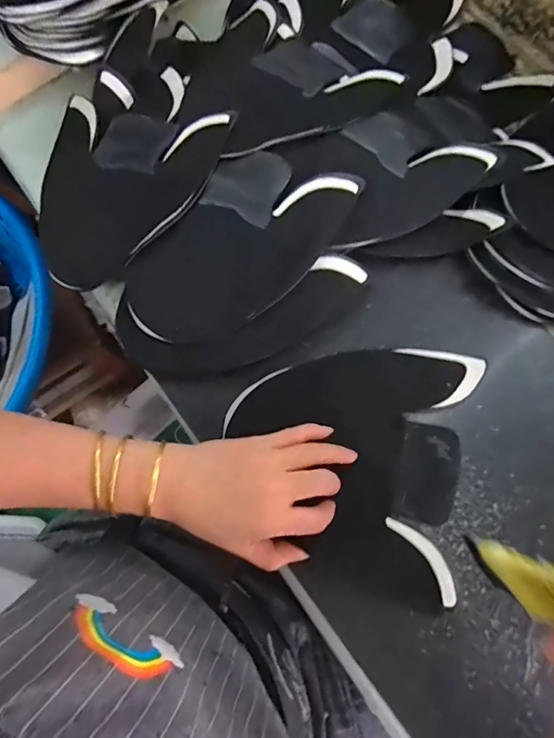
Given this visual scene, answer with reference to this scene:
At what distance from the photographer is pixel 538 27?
1.453ft

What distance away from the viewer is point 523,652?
0.322 m

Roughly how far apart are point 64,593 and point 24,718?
72 mm

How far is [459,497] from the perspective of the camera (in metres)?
0.347

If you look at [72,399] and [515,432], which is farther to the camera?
[72,399]

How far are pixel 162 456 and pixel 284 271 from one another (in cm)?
18.3

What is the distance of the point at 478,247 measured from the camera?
0.379 m

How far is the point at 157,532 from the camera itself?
1.371ft

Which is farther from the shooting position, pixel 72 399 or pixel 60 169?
pixel 72 399

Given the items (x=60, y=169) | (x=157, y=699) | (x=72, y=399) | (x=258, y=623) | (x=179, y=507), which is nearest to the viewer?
(x=157, y=699)

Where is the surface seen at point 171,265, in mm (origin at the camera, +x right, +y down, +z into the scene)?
(-94, -92, 381)

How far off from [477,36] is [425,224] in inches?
11.21

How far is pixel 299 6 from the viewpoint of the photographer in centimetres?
48.9

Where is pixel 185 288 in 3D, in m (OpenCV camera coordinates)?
(-0.080, -0.071, 0.377)

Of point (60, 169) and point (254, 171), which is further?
point (60, 169)

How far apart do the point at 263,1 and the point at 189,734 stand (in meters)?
0.657

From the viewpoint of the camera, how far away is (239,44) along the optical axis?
47.1 cm

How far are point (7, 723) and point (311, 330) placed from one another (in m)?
0.300

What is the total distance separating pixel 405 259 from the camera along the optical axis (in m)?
0.386

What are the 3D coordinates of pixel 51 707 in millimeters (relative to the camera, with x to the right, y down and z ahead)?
(-91, 137, 174)

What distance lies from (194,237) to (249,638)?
13.68 inches

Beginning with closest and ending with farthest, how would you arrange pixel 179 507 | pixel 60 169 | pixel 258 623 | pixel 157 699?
pixel 157 699, pixel 179 507, pixel 258 623, pixel 60 169

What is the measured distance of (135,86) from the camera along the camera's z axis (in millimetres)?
460
